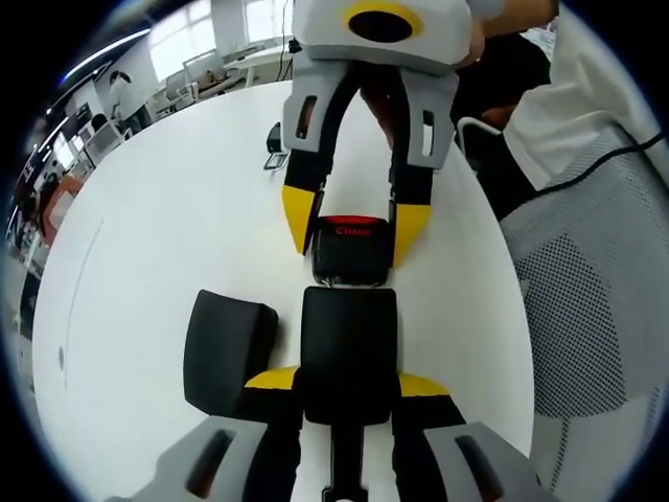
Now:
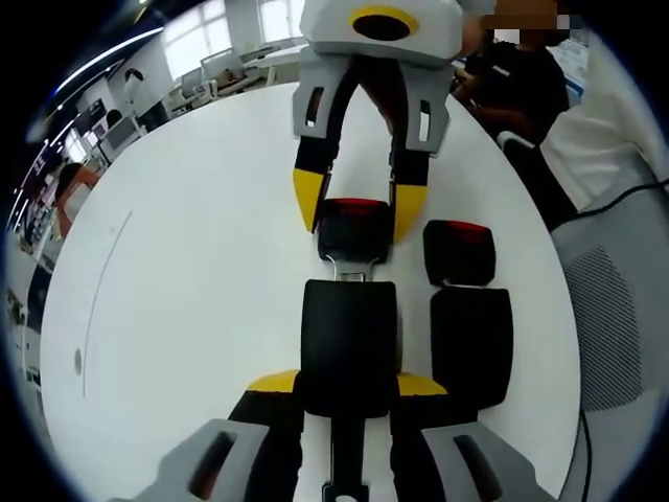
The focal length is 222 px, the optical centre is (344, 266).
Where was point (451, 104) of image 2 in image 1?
hidden
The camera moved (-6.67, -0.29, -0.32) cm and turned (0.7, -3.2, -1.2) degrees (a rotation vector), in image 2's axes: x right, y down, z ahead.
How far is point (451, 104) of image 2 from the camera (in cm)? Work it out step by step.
Same point in image 1: hidden, so can't triangulate
Depth by eye: about 32.7 cm
